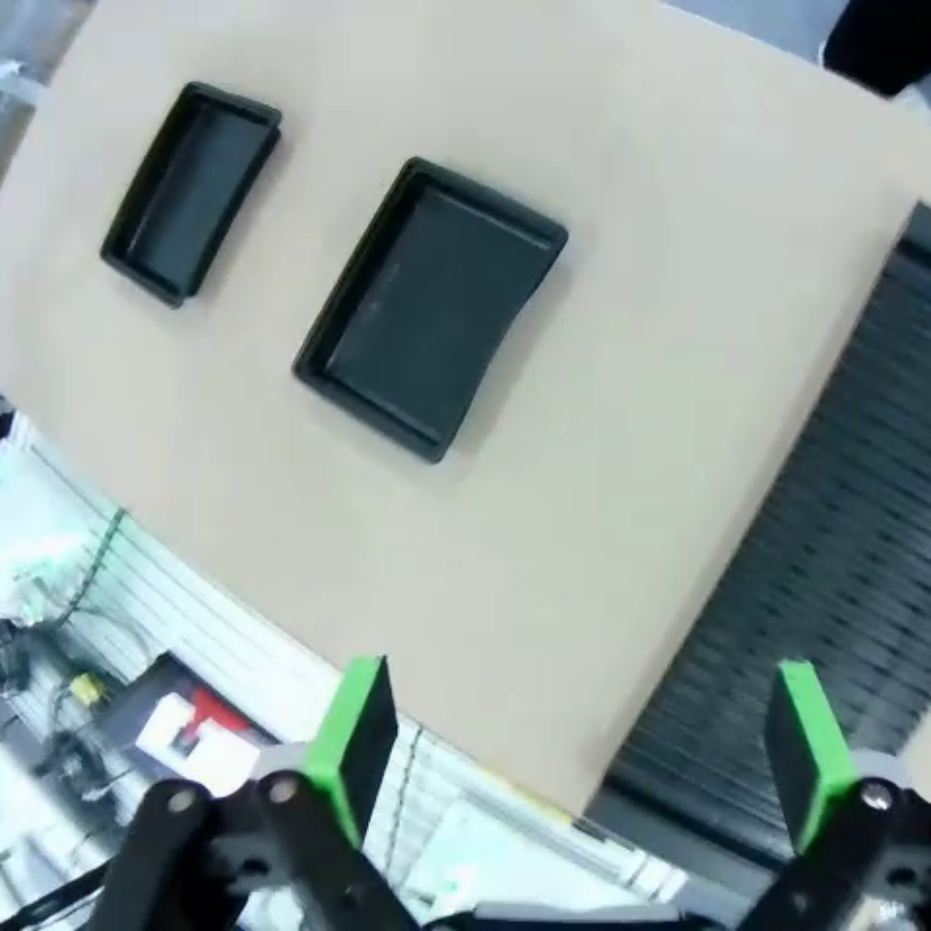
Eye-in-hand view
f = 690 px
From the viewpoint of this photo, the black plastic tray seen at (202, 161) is 52.8 cm away.
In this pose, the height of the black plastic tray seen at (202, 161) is 2.5 cm.
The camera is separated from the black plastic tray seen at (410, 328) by 49.8 cm.
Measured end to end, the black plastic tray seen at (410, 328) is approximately 18.7 cm.
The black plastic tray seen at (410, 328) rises 2.5 cm from the work surface.
